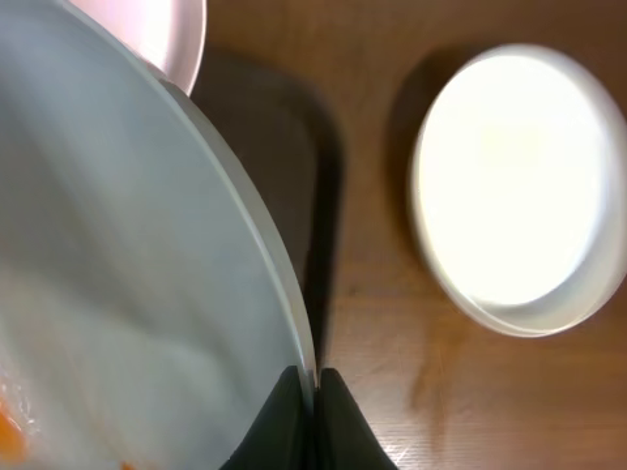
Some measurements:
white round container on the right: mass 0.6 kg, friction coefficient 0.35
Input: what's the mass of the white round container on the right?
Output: it's listed as 0.6 kg.
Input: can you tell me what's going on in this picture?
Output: a close-up, blurry view from above of a big pale grey rounded dish in front of a dark tray-like object, with a white bowl or cup off to the right and a bit of something pink at the top.
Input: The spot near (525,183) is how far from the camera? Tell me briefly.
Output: Looks like 30 cm.
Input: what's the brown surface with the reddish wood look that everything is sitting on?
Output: a wooden tabletop
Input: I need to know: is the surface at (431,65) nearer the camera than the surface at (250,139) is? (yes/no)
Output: no
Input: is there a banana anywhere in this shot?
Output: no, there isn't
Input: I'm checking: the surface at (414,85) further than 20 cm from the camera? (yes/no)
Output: yes
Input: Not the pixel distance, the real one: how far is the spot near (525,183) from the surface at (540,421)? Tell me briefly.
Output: ~16 cm
